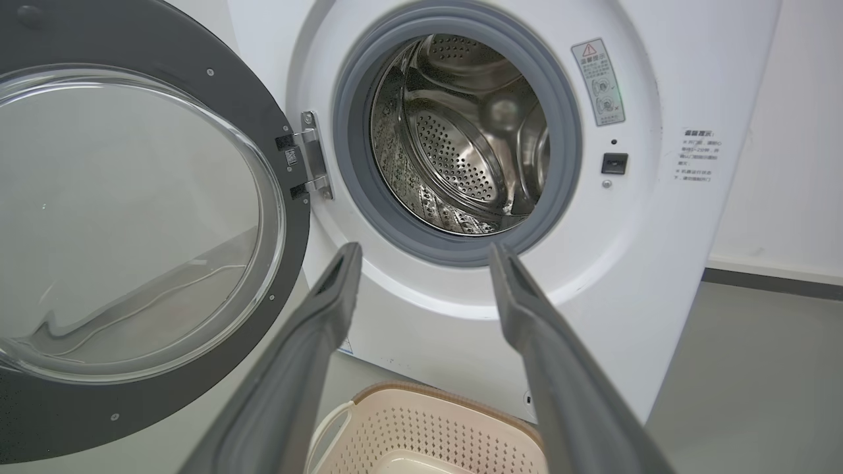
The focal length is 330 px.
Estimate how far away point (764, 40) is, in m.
0.232
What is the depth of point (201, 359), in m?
0.422
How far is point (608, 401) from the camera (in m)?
0.063
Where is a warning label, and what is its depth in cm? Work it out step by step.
Position in the image: (598, 81)
Edge pixels: (586, 42), (614, 123)
Apparent size = sqrt((614 - 586)^2 + (123 - 42)^2) = 86 px
Actual size ≈ 8.1 cm
Depth = focal length * actual size / apparent size = 330 * 8.1 / 86 = 31.1 cm
